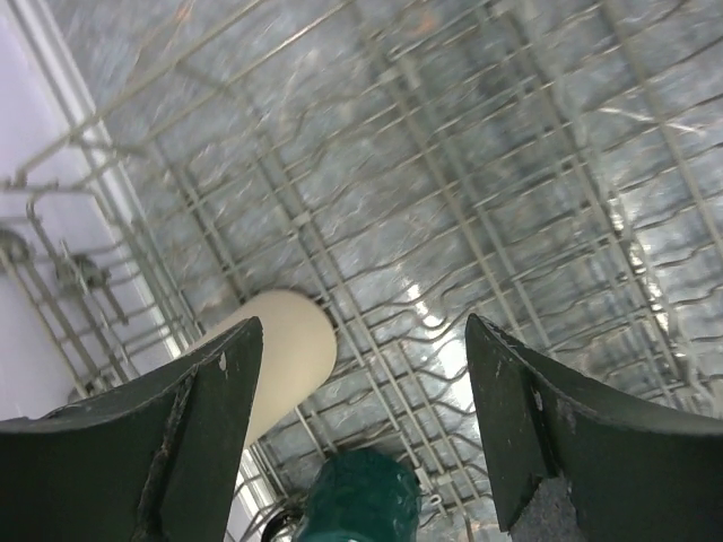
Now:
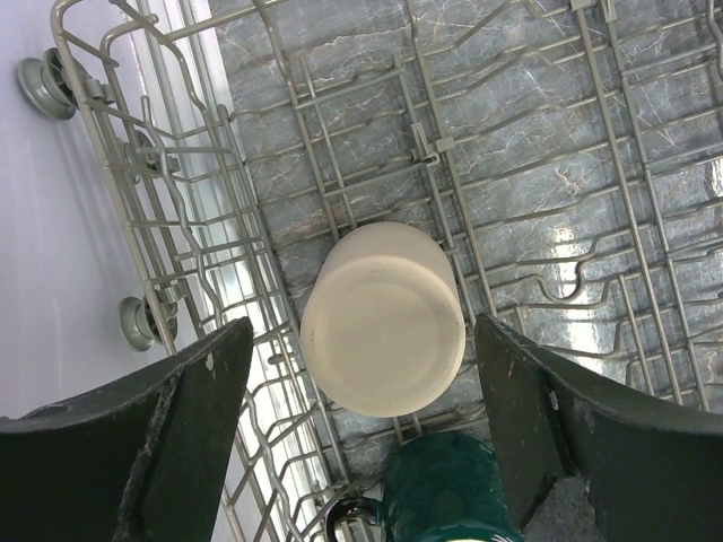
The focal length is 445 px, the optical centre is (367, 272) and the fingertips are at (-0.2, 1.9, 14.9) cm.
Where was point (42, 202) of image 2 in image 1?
out of view
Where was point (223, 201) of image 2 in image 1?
[147, 294]
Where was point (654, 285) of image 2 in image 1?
[511, 304]
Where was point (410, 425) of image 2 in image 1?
[328, 447]
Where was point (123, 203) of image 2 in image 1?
[50, 328]
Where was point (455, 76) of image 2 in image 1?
[303, 158]
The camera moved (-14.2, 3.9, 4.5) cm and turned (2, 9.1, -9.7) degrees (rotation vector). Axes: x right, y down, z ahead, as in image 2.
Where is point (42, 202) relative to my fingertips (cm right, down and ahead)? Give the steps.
Same point in image 1: out of view, so can't triangulate
Depth by eye ~ 20.1 cm
Right of the camera ~ -14.9 cm
Down from the camera ~ -3.2 cm
From the fingertips = (right, down, depth) - fingertips = (-14.9, -3.2, 20.1) - (-0.2, 1.9, 14.9) = (-14.7, -5.1, 5.2) cm
Between the fingers? no
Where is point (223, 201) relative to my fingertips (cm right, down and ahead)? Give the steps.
Same point in image 1: (147, 294)
Lens distortion: small
Without the rotation = (147, 294) rotated by (-2, -9.1, 9.7) degrees = (49, 265)
Parallax in x = 49 - 223 = -174 px
Pixels from centre = 49 - 367 = -318 px
Depth = (focal length * move right - pixels from centre * move ahead) / parallax = (445 * (-14.2) - (-318) * 4.5) / (-174) = (-6319 - (-1431)) / (-174) = -4888 / (-174) = 28.1 cm
Right of the camera = (x - centre x) * depth / focal length = (223 - 367) * 28.1 / 445 = -9.1 cm
Down from the camera = (y - centre y) * depth / focal length = (201 - 272) * 28.1 / 445 = -4.5 cm
From the fingertips = (right, down, depth) - fingertips = (-9.1, -4.5, 28.1) - (-0.2, 1.9, 14.9) = (-8.9, -6.4, 13.2) cm
Between the fingers? no
